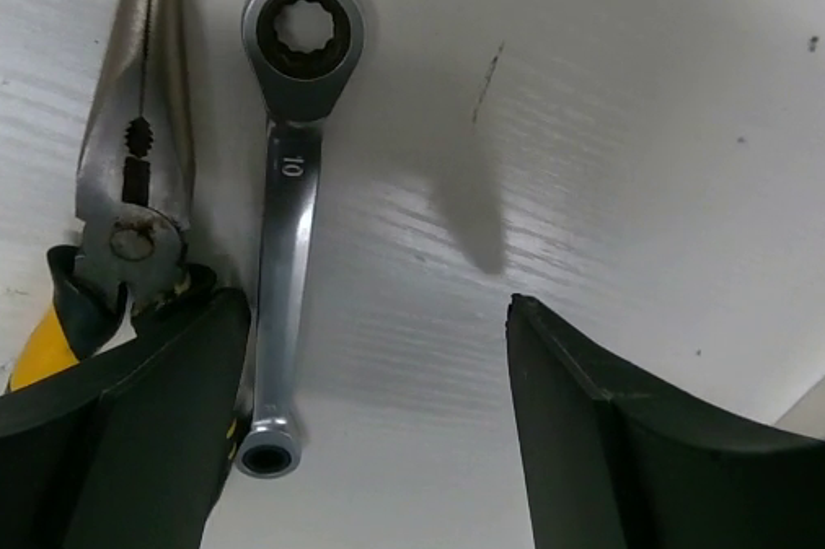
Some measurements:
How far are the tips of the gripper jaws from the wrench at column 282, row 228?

About 2.8 cm

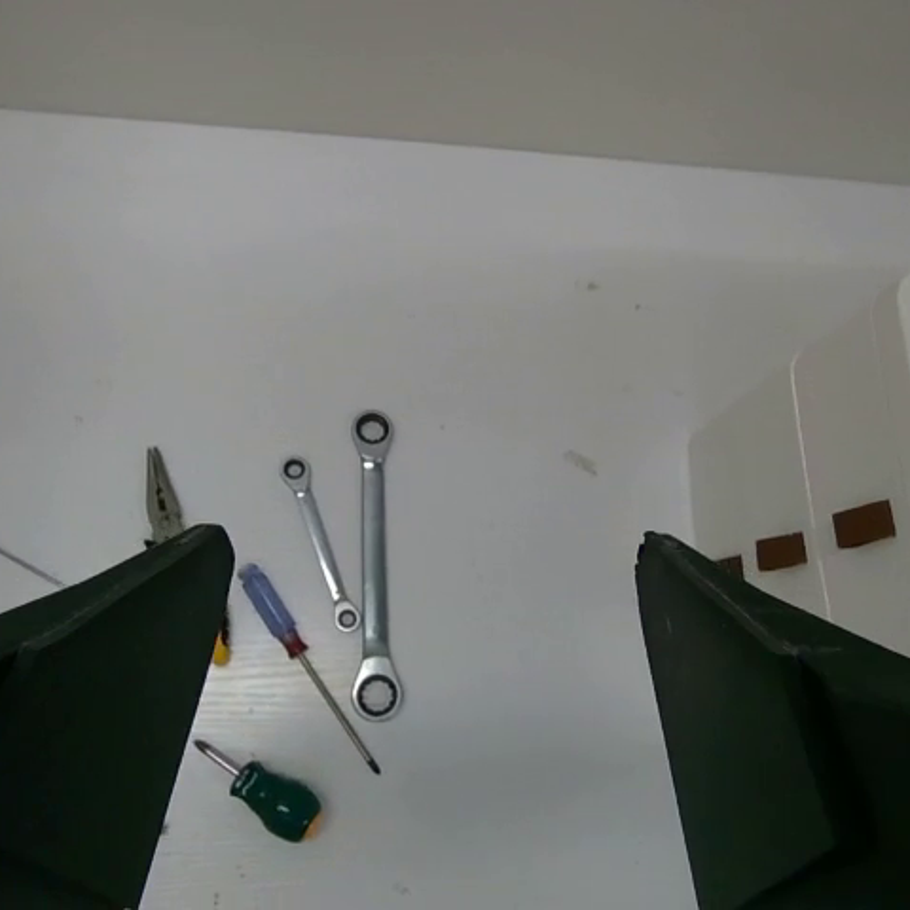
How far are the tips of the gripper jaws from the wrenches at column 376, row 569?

About 41.0 cm

